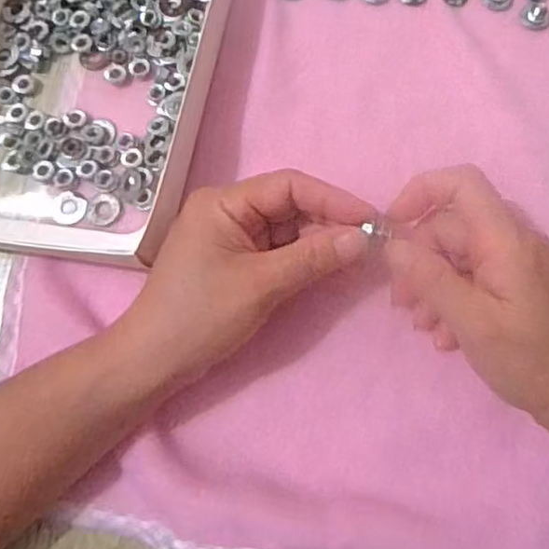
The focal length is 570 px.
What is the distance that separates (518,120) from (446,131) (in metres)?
0.04

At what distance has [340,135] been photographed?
0.31m

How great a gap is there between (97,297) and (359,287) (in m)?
0.13

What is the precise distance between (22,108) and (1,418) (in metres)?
0.17

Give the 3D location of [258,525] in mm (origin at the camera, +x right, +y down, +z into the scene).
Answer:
(-3, 104, 275)

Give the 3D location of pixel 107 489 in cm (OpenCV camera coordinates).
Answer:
(-7.1, 9.2, 29.6)

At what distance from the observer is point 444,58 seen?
0.994 ft

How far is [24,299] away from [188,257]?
4.26 inches

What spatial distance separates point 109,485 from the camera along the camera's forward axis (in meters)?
0.30

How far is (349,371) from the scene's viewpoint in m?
0.29

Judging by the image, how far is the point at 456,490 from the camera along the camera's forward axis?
0.901 ft

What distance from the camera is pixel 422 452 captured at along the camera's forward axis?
28.0 centimetres

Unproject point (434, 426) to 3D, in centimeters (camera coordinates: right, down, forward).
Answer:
(7.9, 6.9, 28.1)

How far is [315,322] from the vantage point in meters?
0.30

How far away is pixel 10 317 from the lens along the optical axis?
1.036 ft

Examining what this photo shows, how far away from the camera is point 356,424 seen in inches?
11.25
